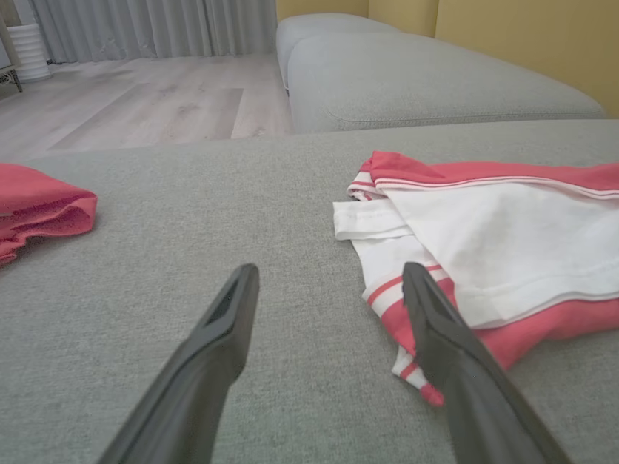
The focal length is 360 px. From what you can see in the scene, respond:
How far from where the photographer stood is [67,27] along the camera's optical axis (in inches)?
123.63

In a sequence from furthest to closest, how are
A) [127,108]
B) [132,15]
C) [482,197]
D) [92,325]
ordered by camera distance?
[132,15] > [127,108] > [482,197] > [92,325]

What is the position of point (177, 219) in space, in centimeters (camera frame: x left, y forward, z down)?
(9.4, 26.5, -0.9)

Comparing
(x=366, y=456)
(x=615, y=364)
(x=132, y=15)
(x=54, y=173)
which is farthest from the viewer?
(x=132, y=15)

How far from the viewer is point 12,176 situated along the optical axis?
25.6 cm

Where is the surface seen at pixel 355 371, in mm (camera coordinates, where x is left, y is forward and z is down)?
(-21, 160, 63)

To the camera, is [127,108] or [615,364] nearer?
[615,364]

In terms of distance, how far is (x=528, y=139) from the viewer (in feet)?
1.206

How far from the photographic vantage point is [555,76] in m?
0.816

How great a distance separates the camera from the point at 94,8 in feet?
10.145

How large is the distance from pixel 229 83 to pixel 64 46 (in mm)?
1943

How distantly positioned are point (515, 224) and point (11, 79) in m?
3.429

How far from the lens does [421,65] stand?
2.588ft

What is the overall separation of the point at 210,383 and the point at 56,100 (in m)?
2.662

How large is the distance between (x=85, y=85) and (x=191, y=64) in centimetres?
84.8

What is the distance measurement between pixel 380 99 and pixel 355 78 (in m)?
0.143

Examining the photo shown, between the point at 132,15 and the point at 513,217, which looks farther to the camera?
the point at 132,15

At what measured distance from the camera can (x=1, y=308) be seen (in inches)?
8.00

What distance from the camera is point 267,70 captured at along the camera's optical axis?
2.642m

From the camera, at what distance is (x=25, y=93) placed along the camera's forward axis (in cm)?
235.8

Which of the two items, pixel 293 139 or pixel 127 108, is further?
pixel 127 108

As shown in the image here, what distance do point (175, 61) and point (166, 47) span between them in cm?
27.3

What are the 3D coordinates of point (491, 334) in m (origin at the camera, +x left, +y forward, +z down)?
(-0.082, 0.157, 0.046)
